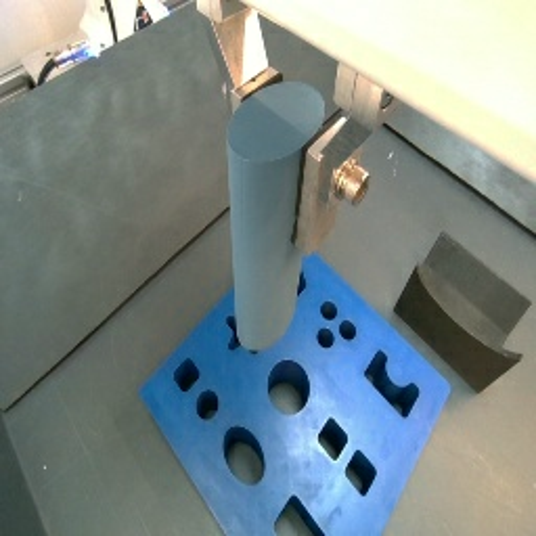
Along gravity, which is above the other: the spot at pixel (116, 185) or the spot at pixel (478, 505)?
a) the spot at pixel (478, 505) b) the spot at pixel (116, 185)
b
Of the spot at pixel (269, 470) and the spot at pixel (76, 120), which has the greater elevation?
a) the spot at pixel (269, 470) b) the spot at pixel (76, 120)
b
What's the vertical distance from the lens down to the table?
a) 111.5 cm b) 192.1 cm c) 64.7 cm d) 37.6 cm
d
